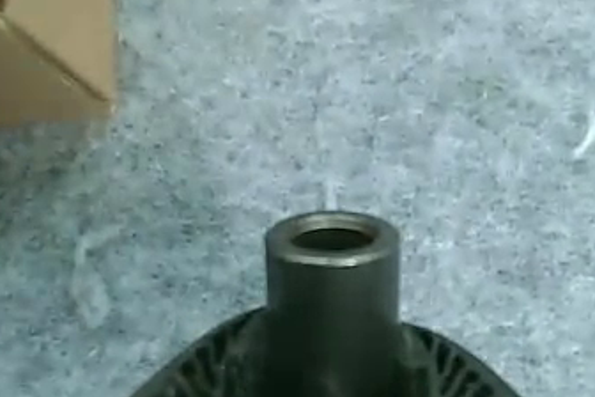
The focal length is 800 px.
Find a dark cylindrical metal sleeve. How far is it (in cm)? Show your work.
Pixel: (333, 326)
Endpoints: (268, 349), (401, 349)
Size in the image = 401 - 268 = 133 px
True size: about 1.9 cm
Depth = focal length * true size / size in the image = 800 * 1.9 / 133 = 11.4 cm
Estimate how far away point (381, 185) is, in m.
0.17
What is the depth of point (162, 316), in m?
0.17
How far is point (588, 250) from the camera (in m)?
0.17
